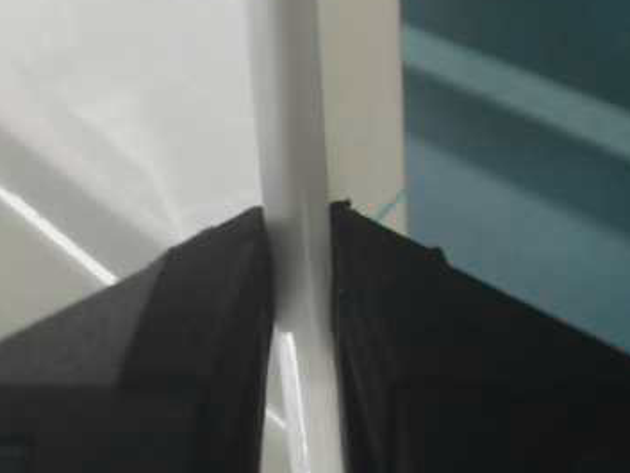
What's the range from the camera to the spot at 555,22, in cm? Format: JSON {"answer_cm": 28.4}
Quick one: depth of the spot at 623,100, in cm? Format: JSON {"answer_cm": 27.9}
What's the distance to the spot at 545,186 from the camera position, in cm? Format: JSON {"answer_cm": 30.9}
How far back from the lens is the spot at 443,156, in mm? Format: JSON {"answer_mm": 336}
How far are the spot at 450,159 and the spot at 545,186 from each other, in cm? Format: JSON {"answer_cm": 3.4}
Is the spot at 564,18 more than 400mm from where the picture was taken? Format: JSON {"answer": false}
